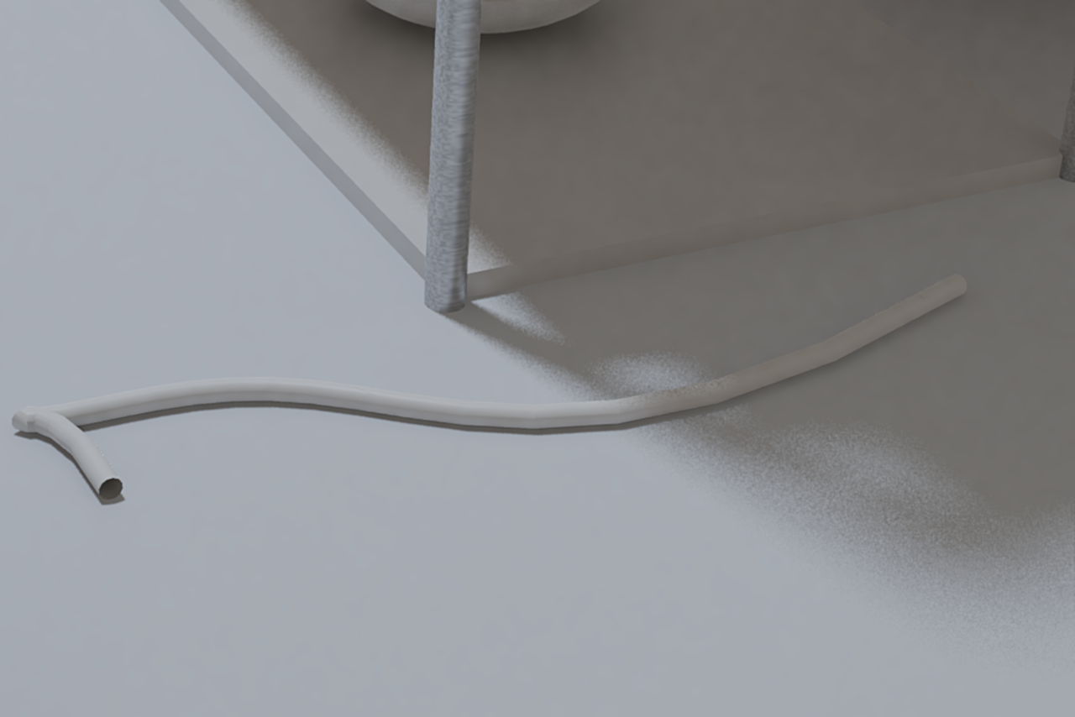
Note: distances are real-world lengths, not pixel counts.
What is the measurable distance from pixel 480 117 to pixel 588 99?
39mm

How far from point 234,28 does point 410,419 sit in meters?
0.238

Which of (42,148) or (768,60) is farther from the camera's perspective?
(768,60)

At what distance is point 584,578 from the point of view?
0.603m

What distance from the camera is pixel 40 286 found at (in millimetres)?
707

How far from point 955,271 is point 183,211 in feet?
0.756

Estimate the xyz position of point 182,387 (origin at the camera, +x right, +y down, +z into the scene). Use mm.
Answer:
(-92, 8, 654)

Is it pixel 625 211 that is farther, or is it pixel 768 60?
pixel 768 60

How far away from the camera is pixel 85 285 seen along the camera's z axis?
0.709m

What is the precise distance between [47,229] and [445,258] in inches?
4.87

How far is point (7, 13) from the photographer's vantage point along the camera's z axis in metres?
0.867

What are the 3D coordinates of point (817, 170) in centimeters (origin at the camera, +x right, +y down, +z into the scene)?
(8.7, -5.8, 78.2)

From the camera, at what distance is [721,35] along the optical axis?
0.868 metres

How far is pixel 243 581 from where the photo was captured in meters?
0.594

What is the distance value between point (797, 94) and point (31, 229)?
25.7cm

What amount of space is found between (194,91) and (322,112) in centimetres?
5.2

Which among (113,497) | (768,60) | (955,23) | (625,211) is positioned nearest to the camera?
(113,497)

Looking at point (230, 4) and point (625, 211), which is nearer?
point (625, 211)

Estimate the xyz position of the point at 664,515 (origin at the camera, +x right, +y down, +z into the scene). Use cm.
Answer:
(3.2, 3.9, 62.8)

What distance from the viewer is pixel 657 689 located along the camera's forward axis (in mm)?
568

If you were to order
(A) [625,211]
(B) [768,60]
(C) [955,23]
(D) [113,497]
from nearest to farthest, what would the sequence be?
(D) [113,497]
(A) [625,211]
(B) [768,60]
(C) [955,23]

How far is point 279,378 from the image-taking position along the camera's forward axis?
2.169ft

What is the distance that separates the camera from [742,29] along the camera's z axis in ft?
2.866
